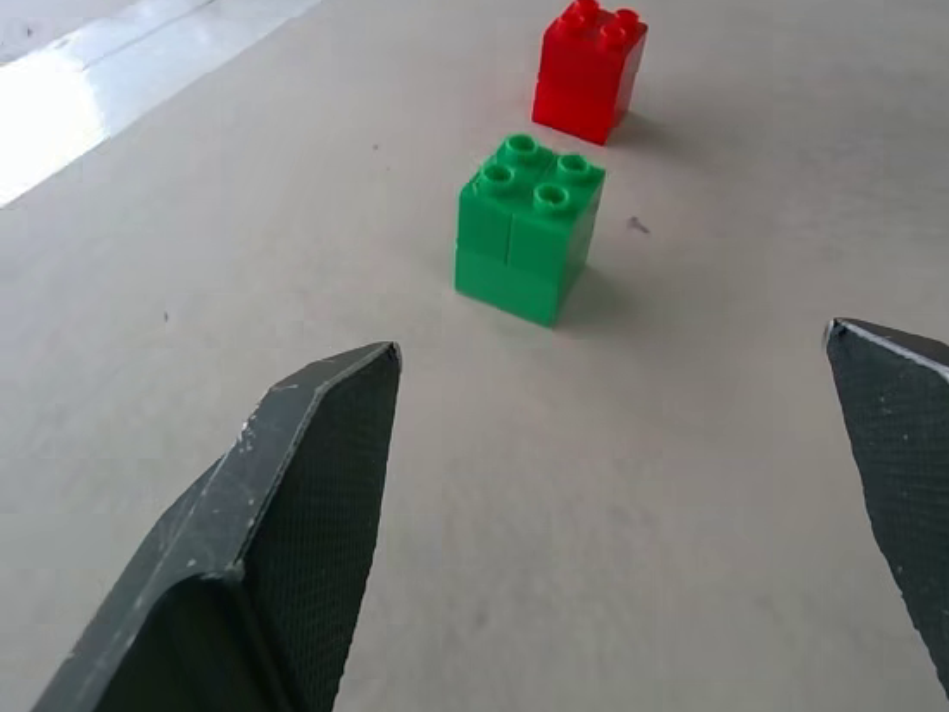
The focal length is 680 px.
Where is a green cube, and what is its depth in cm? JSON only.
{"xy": [527, 228], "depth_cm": 17.6}
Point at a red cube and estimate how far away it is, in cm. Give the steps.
Location: (590, 66)
Endpoints: (569, 134), (602, 7)
Size in the image = √((602 - 569)² + (134 - 7)²) = 131 px
Actual size ≈ 4.6 cm
Depth = focal length × actual size / size in the image = 680 × 4.6 / 131 = 23.9 cm
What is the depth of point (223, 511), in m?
0.061
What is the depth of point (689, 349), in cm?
19.7
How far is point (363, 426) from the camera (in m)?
0.085
